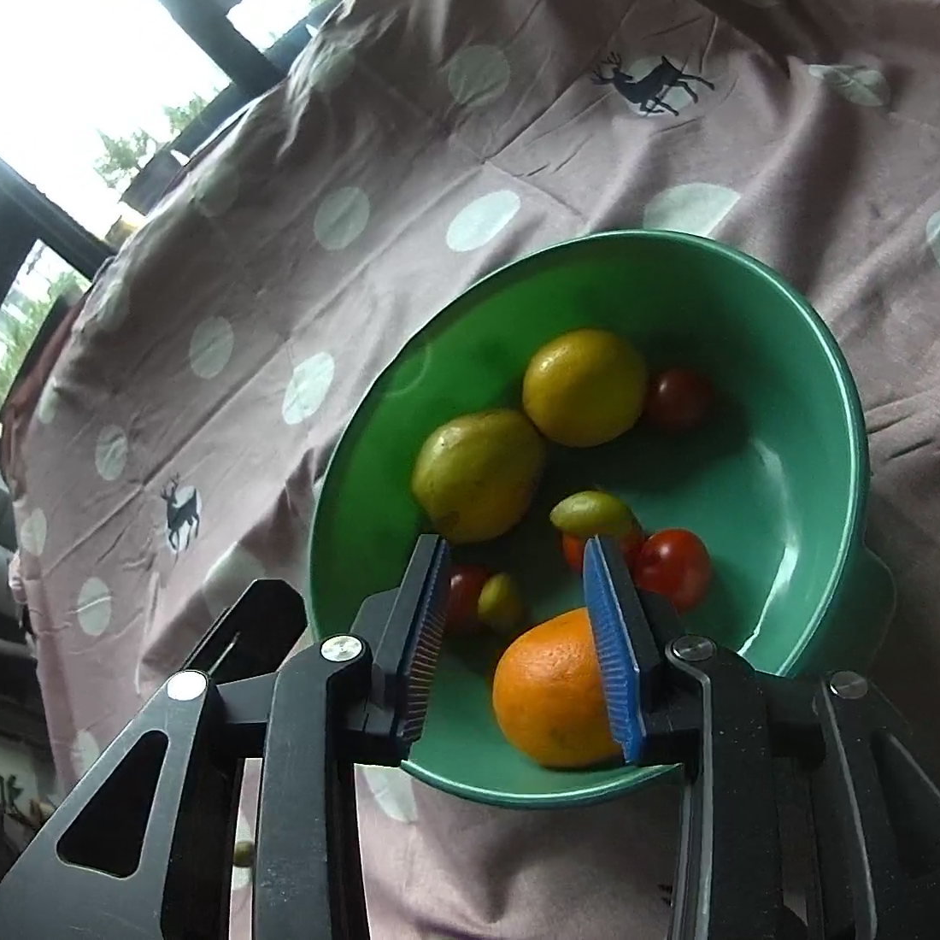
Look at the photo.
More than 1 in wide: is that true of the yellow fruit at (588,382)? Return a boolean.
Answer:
true
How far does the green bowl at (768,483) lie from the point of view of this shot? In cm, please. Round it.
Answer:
18 cm
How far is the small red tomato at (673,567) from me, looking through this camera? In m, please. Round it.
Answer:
0.17 m
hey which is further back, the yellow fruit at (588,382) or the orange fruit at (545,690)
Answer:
the yellow fruit
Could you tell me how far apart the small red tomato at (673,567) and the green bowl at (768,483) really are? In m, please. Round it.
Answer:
0.05 m
